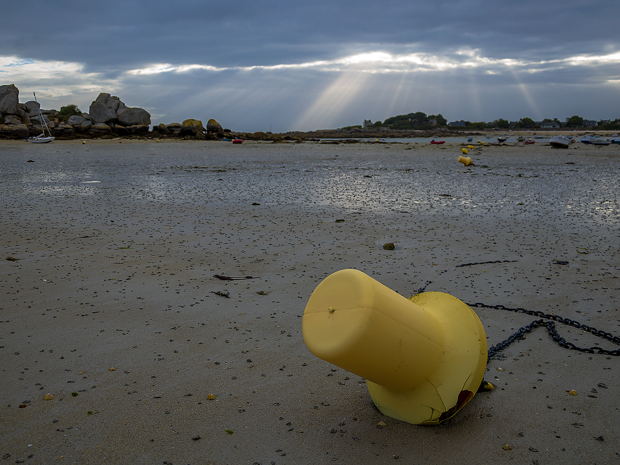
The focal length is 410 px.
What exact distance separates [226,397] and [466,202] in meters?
9.99

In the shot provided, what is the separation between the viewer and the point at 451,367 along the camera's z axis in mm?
2593

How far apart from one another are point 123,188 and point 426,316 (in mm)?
12848

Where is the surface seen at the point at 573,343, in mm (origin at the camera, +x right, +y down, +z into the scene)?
(2304, 968, 3632)

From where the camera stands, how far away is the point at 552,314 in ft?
13.8

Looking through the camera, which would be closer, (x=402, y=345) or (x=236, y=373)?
(x=402, y=345)

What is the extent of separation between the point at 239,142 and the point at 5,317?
49.8m

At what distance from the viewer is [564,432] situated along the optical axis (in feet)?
8.25

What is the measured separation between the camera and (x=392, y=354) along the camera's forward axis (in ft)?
7.89

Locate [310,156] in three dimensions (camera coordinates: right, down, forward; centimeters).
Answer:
(0, -588, 3181)

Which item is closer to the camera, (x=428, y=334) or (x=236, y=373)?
(x=428, y=334)

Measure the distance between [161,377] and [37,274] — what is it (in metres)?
3.02

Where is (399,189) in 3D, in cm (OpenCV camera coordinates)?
(299, -143, 1381)

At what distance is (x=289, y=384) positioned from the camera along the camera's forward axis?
3.04 metres

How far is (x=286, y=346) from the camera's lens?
3.59 meters

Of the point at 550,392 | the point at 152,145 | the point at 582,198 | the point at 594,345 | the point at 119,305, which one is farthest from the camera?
the point at 152,145

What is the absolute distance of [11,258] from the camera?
18.0ft

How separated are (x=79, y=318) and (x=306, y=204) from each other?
24.1 feet

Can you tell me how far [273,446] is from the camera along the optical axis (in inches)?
95.7

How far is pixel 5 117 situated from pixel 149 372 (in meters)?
73.4

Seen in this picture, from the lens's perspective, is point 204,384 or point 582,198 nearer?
point 204,384

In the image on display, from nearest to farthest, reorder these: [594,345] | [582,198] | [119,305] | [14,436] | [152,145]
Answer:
[14,436] → [594,345] → [119,305] → [582,198] → [152,145]

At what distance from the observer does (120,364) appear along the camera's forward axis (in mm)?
3205
